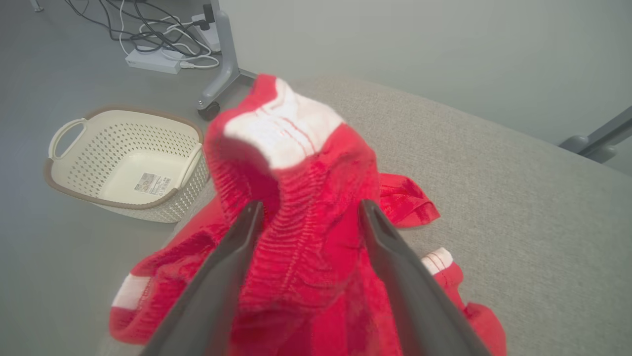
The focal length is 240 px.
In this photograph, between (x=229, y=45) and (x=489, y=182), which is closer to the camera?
(x=489, y=182)

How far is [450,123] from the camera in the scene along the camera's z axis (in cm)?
31.9

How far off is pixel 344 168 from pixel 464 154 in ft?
0.85

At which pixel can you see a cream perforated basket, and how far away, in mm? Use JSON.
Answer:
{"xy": [124, 163], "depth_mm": 660}

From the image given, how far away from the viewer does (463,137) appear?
0.31 meters

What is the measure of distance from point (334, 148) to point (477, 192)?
0.24 metres

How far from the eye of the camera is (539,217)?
0.25 meters

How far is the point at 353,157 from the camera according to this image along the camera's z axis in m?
0.09

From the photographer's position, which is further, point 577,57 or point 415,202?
point 577,57

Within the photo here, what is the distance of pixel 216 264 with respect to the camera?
0.07 meters

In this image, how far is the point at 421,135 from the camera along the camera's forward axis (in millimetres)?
298

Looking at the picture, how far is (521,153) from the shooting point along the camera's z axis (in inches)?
11.80

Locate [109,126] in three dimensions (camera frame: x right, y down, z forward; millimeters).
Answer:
(-546, -161, 613)

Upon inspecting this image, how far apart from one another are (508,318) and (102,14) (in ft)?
5.79

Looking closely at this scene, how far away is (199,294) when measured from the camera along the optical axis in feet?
0.20

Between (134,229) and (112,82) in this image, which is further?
(112,82)

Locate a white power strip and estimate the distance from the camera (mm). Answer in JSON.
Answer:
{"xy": [153, 61], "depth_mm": 922}

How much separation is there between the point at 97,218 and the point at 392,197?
2.499ft

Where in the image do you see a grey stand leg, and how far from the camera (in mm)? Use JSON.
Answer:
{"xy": [223, 76], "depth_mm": 750}

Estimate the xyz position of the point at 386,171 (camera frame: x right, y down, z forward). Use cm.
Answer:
(7.5, -1.8, 25.9)
